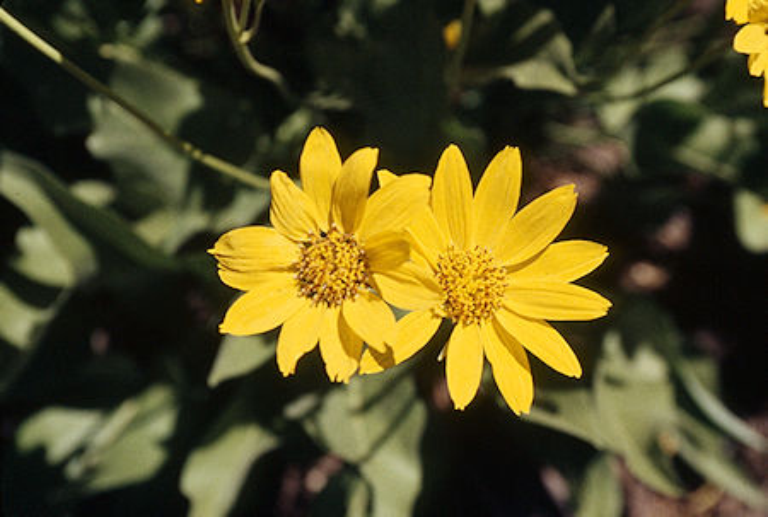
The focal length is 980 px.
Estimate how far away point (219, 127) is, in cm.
23.2
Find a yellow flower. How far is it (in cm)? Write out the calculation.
Pixel: (490, 278)
Opposite edges: (466, 405), (507, 149)
Span in the image = √((507 - 466)² + (405 - 149)²) = 259 px
Real span ≈ 5.0 cm
Depth = focal length · real span / span in the image = 980 · 5.0 / 259 = 18.9 cm
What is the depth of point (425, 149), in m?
0.234
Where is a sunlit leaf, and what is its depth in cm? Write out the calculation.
Pixel: (128, 442)
Opposite edges: (84, 487), (173, 396)
Span in the image = √((173 - 84)² + (487 - 396)²) = 127 px
Real span ≈ 3.1 cm
Depth = focal length · real span / span in the image = 980 · 3.1 / 127 = 23.9 cm
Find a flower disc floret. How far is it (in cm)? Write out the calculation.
Pixel: (331, 268)
Opposite edges: (323, 304), (342, 232)
Span in the image = √((342 - 323)² + (304 - 232)²) = 74 px
Real span ≈ 1.5 cm
Depth = focal length · real span / span in the image = 980 · 1.5 / 74 = 19.9 cm
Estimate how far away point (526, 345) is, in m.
0.187
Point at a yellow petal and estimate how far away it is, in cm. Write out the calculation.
Pixel: (553, 301)
Opposite edges: (506, 296), (610, 306)
Span in the image = √((610 - 506)² + (306 - 296)²) = 104 px
Real span ≈ 2.0 cm
Depth = focal length · real span / span in the image = 980 · 2.0 / 104 = 18.8 cm
